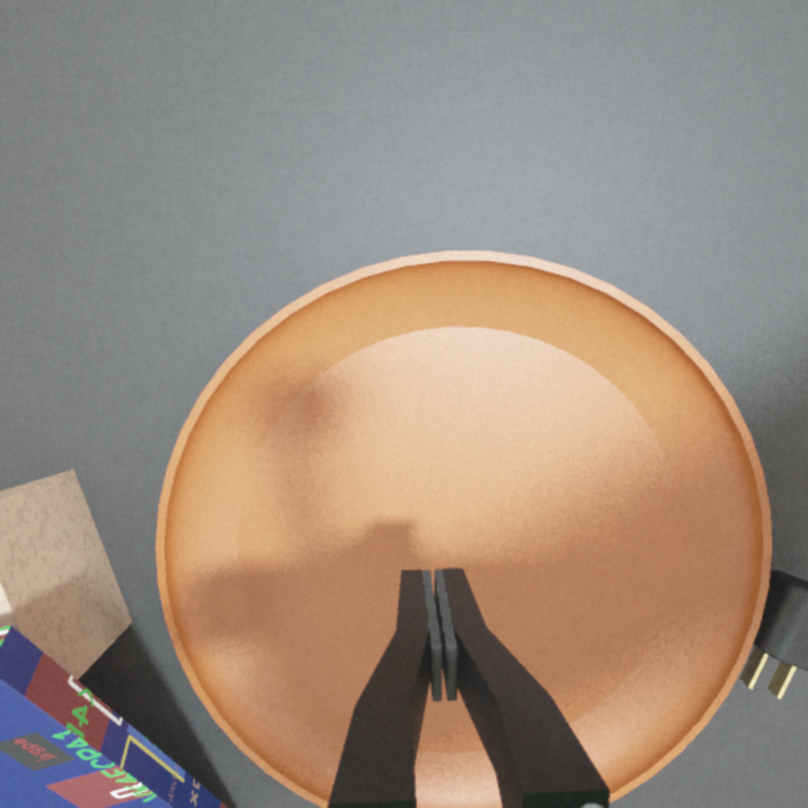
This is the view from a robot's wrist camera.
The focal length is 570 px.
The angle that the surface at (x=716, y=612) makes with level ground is 27°.
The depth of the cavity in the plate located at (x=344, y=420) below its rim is 15 mm.
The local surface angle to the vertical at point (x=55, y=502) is 0°.
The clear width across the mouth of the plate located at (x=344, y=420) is 232 mm.
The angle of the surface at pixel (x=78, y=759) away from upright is 62°.
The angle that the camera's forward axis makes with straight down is 8°.
